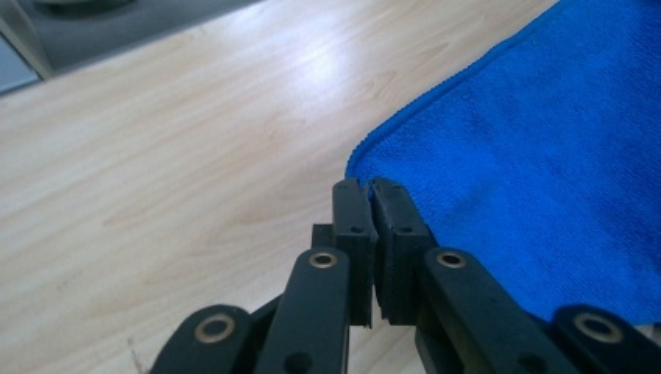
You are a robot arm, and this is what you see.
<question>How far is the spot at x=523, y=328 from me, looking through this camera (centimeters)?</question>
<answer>5.1 centimeters</answer>
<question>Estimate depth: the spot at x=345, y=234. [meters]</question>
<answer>0.081 meters</answer>
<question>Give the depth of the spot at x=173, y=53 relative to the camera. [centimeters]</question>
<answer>32.5 centimeters</answer>
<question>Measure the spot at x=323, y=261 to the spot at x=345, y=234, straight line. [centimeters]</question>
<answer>1.0 centimeters</answer>
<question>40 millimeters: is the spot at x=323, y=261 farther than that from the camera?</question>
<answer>yes</answer>
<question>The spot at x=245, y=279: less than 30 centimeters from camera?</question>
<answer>yes</answer>
